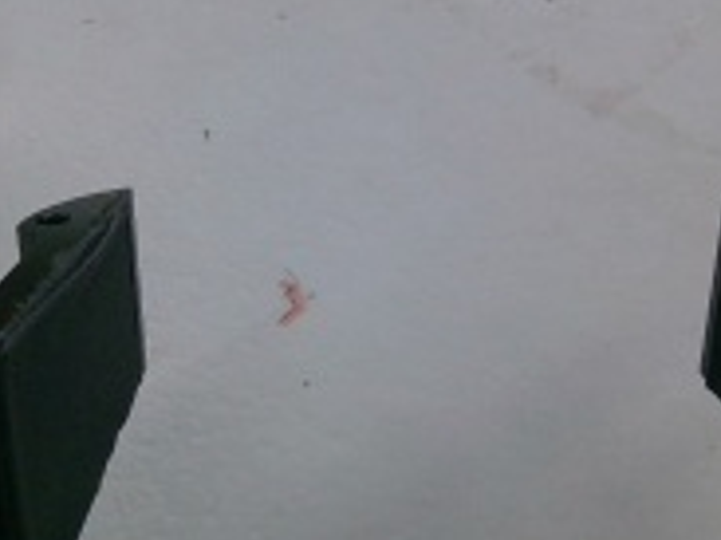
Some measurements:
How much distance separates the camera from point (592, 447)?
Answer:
Approximately 16.0 centimetres
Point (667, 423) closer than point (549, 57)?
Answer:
Yes
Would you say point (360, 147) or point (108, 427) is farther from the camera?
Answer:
Point (360, 147)
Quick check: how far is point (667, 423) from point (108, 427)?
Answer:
Approximately 11.1 centimetres
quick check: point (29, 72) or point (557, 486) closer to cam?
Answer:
Point (557, 486)
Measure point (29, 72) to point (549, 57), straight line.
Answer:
Approximately 13.7 centimetres
